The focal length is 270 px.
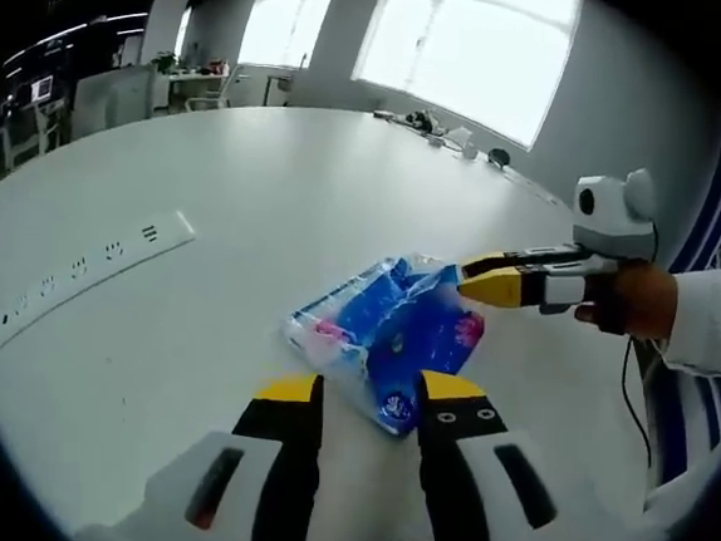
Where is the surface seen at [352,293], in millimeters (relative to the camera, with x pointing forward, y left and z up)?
(209, 6, -18)

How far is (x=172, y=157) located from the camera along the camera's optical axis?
0.309m

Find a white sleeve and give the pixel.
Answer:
(720, 324)

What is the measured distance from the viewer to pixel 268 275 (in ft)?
0.660

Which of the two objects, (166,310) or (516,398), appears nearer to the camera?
(166,310)

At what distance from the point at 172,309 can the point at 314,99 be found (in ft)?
9.630

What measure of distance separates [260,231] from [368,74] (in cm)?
253.1

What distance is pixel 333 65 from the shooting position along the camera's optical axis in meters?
2.094

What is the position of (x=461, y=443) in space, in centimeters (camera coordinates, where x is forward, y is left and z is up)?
(6.2, -2.9, -5.2)

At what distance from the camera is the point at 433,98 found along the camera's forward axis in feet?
5.902

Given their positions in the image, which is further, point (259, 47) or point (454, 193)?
point (259, 47)

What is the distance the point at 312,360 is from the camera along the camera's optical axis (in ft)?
0.486

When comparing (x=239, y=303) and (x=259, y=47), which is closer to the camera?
(x=239, y=303)

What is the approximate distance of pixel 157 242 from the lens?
0.186 metres

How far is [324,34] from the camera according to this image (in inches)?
76.98

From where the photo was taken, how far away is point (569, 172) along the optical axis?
1381mm

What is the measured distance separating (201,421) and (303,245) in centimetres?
17.3

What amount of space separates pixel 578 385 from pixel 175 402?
1.121 feet
